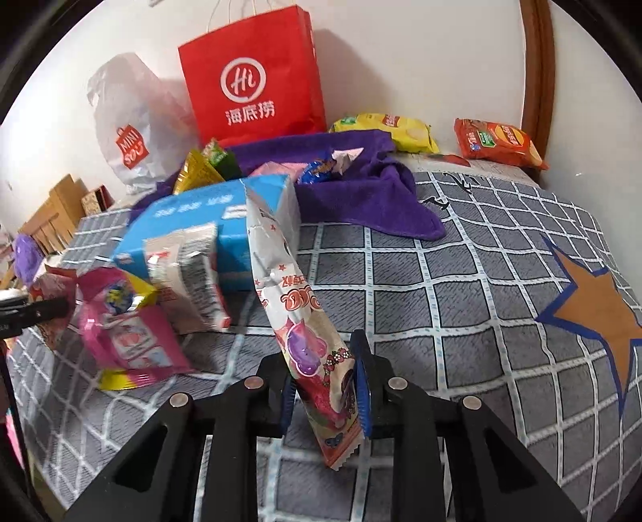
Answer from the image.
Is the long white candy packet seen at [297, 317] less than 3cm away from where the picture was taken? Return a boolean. False
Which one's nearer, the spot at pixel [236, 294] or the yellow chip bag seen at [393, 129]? spot at pixel [236, 294]
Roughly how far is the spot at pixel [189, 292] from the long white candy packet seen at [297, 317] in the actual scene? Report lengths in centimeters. 9.8
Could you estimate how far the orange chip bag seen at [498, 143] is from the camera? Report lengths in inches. 12.7
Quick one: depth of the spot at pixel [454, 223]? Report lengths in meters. 0.204
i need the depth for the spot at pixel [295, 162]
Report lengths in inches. 13.6
